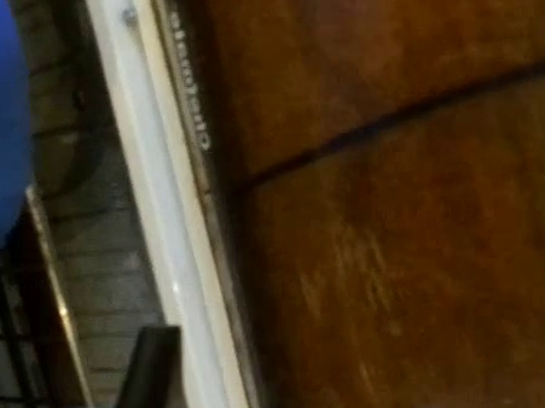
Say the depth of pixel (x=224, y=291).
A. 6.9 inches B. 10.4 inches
B. 10.4 inches
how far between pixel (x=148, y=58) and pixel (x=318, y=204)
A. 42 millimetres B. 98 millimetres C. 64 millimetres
C. 64 millimetres
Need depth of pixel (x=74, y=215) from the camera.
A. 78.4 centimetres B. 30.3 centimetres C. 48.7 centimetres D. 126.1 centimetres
B. 30.3 centimetres
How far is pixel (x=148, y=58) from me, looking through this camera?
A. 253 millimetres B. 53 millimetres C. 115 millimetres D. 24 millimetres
A. 253 millimetres
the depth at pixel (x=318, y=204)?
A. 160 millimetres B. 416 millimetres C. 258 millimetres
C. 258 millimetres
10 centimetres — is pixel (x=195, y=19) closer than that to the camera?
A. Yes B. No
B. No
